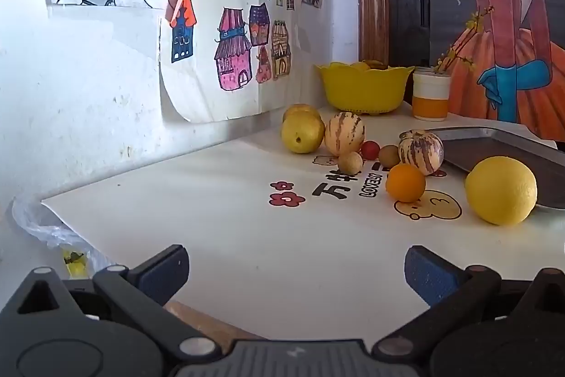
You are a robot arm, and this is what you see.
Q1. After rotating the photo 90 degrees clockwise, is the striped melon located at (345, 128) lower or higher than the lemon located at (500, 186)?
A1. higher

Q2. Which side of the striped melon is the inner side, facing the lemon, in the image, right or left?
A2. right

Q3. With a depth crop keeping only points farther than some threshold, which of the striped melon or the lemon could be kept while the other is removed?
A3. the striped melon

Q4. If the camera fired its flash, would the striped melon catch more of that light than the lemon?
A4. no

